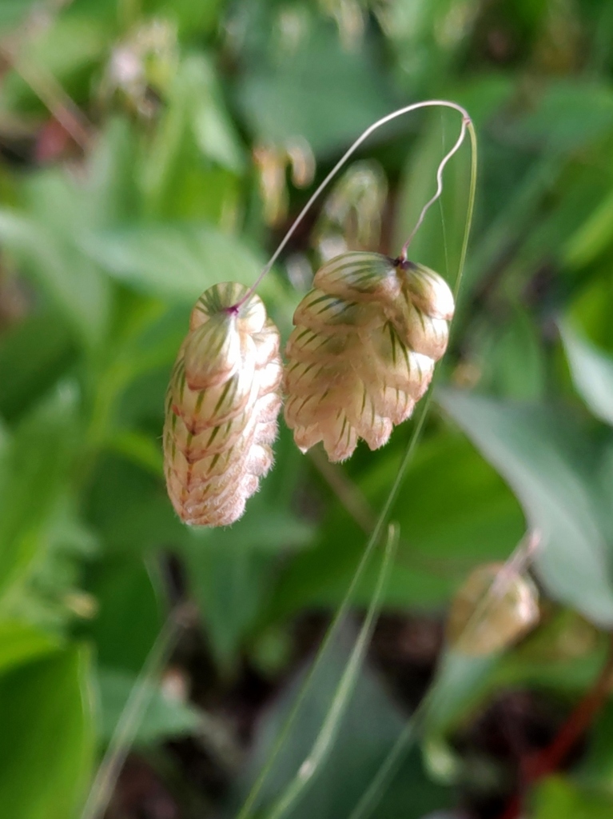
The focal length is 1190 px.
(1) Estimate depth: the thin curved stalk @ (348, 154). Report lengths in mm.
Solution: It's roughly 78 millimeters from the lens.
